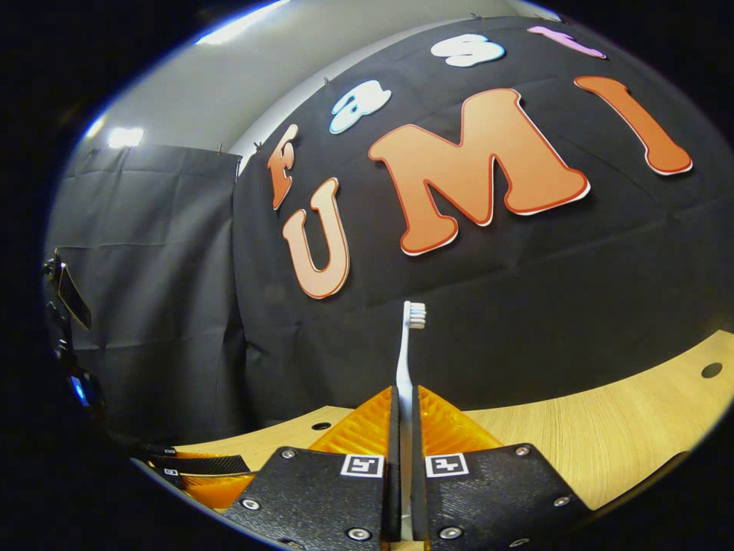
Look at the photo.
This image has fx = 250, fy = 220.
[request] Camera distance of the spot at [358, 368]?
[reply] around 55.4 cm
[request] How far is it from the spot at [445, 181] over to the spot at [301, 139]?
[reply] around 64.8 cm
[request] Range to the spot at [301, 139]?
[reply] around 74.9 cm
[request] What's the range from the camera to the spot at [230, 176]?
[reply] around 111.0 cm
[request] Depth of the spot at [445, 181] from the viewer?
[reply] around 38.7 cm
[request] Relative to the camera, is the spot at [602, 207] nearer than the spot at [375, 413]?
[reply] no
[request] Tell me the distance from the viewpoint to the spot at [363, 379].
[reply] around 54.4 cm
